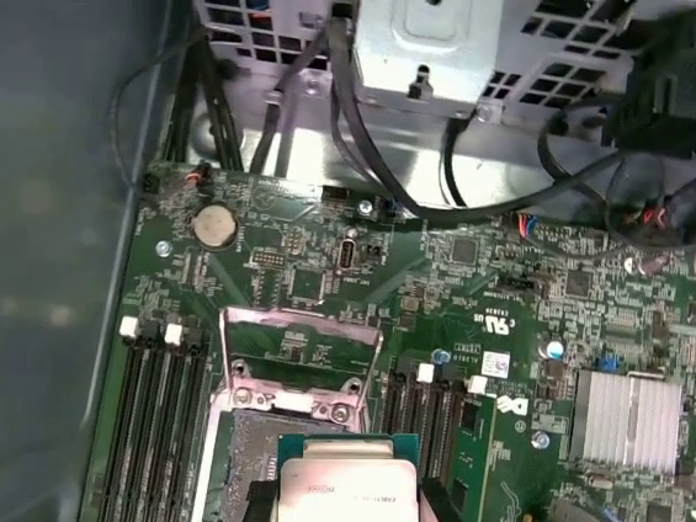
### Could you tell me the width of the finned heatsink?
47 mm

### Give me the range from the camera to the finned heatsink.
225 mm

